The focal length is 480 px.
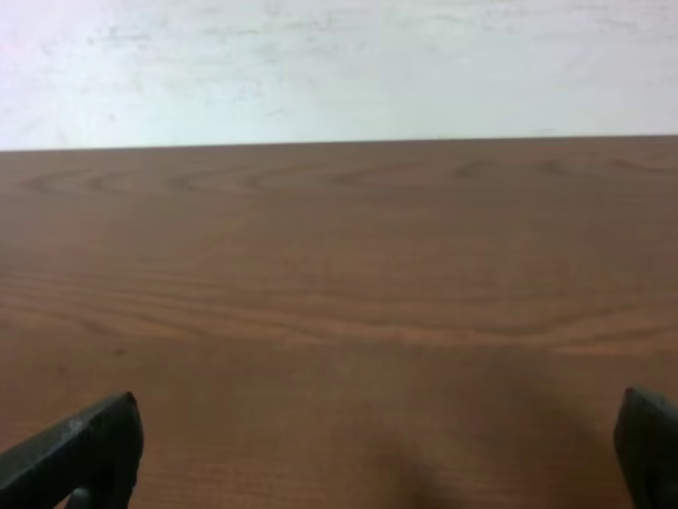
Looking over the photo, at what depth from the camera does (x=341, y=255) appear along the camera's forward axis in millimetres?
420

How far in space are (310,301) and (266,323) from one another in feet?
0.121

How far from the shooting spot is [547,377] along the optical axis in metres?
0.287

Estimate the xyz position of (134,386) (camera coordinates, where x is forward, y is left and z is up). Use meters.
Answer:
(0.329, 0.134, -0.087)

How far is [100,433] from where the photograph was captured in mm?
85

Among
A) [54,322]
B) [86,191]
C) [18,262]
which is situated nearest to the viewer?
[54,322]

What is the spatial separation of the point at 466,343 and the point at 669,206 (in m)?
0.258

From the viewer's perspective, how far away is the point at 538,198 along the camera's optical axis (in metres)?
0.455

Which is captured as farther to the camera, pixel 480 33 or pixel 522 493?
pixel 480 33

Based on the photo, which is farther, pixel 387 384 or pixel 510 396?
pixel 387 384

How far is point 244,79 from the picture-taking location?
60.8 centimetres

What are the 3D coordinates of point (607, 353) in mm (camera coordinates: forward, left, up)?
(295, -172, -63)

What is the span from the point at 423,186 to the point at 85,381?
0.343 metres

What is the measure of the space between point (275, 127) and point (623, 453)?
23.67 inches

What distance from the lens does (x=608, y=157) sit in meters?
0.506

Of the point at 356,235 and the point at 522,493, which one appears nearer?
the point at 522,493

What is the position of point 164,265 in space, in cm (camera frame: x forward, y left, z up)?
(44.1, 15.4, -1.0)

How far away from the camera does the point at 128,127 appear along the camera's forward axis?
26.99 inches

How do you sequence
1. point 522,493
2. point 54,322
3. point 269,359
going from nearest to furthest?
point 522,493, point 269,359, point 54,322

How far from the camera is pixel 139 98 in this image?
65.5cm

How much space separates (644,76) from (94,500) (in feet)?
2.012

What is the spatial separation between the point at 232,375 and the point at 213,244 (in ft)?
0.551

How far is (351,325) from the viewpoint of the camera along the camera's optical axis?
13.67 inches
